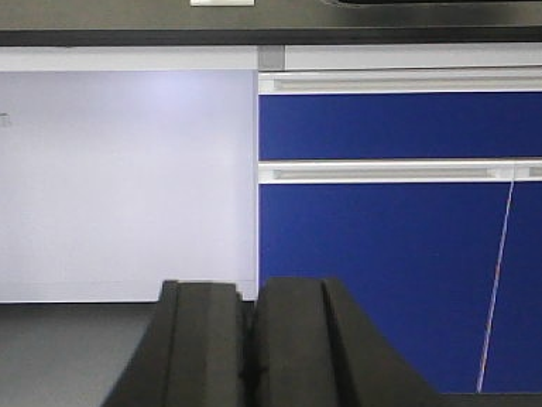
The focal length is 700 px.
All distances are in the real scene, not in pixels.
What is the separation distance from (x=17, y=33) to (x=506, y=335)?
917 mm

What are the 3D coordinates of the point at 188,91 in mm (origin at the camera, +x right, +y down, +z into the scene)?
(-163, -221, 1365)

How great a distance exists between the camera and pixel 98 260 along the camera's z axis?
1546 millimetres

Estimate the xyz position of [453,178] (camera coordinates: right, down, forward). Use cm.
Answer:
(27.9, -3.9, 108.5)

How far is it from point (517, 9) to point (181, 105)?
2.118ft

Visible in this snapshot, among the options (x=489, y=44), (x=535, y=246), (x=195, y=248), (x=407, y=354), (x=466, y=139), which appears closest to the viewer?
(x=489, y=44)

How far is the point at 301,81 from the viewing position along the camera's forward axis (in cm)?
100.4

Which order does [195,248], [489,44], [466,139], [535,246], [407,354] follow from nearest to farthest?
1. [489,44]
2. [466,139]
3. [535,246]
4. [407,354]
5. [195,248]

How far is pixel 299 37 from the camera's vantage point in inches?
37.65

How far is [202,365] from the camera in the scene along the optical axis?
0.094m

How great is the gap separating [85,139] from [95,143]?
0.070ft

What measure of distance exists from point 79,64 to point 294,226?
0.410 m

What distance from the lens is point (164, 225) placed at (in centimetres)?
150.7

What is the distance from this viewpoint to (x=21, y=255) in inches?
60.42

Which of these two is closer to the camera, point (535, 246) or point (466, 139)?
point (466, 139)

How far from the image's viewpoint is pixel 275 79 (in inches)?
39.44

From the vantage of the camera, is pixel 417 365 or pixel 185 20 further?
pixel 417 365

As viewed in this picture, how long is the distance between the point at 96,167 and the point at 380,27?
0.723m

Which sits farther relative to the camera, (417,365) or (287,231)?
(417,365)

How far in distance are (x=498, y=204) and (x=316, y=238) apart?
286mm

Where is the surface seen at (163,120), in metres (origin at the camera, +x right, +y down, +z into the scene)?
(-0.217, -0.166, 1.394)

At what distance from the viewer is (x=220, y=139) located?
141.4cm

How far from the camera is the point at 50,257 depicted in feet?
5.053
